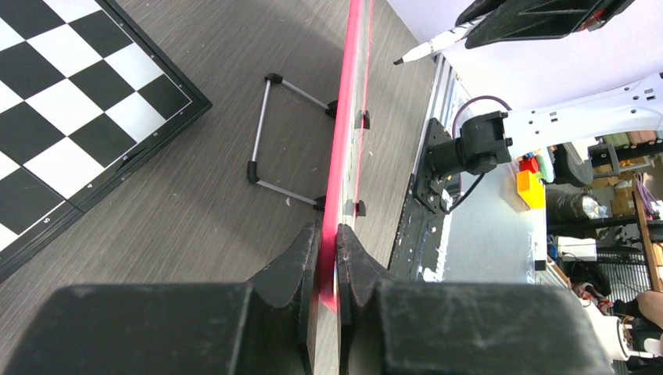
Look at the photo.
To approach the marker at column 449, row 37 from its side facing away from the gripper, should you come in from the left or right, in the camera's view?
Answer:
Right
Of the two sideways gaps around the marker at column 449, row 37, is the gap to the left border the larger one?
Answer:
Yes
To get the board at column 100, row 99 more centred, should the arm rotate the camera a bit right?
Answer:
No
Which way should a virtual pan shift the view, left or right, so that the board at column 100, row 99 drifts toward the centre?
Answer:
Left
